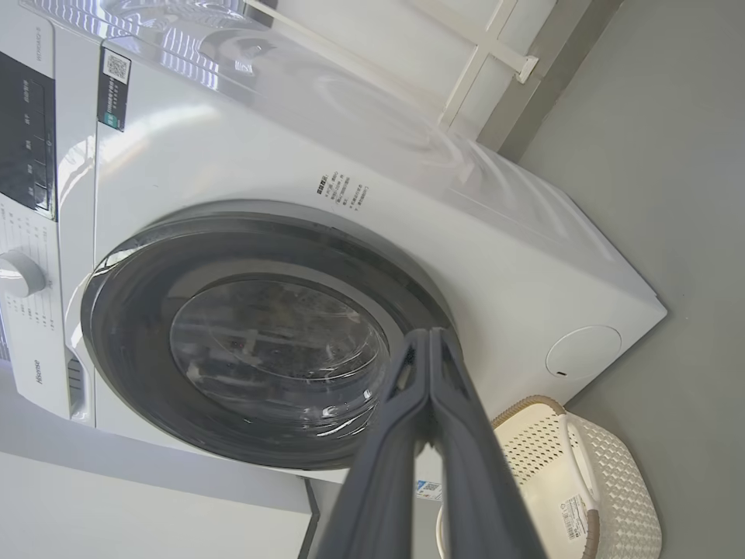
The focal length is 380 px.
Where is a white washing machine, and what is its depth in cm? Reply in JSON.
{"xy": [246, 222], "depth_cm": 31.6}
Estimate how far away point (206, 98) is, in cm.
29.3
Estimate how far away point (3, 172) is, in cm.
32.6
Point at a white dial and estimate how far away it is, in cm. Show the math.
Location: (22, 280)
Edges: (8, 251), (28, 295)
Size in the image = sqrt((28 - 8)^2 + (295 - 251)^2) = 48 px
True size: about 4.7 cm
Distance from the camera = focal length * true size / size in the image = 380 * 4.7 / 48 = 37.2 cm
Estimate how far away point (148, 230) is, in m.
0.325
